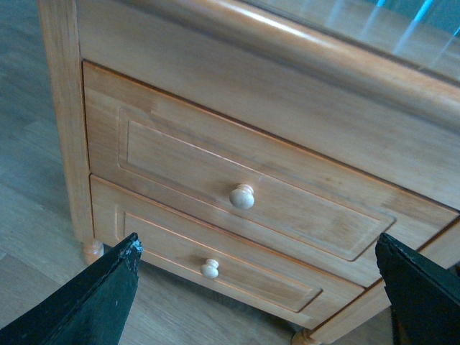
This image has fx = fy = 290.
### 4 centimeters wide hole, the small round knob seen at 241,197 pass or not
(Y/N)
Y.

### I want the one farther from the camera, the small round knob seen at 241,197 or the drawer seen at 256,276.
Looks like the drawer.

